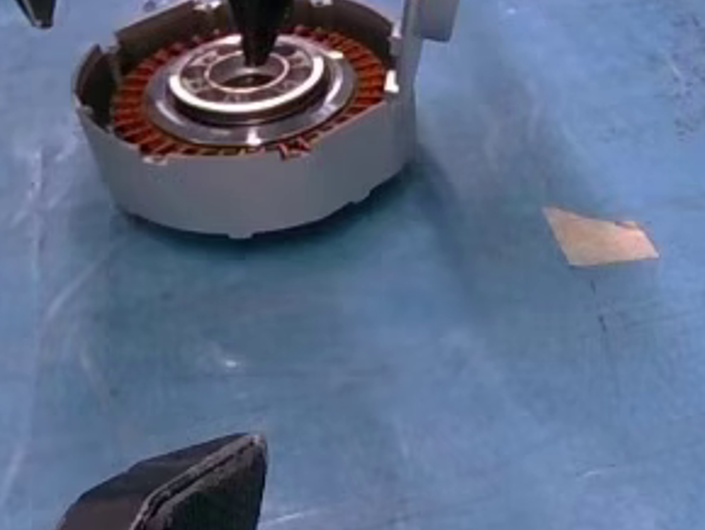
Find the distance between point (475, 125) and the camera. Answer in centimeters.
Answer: 31.5 cm
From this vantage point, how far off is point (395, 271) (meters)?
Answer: 0.261 m
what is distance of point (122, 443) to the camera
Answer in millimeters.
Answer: 224 mm
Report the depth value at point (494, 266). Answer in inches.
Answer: 10.2 in
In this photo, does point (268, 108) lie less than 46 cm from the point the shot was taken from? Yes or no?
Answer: Yes
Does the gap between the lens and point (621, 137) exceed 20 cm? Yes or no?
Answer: Yes
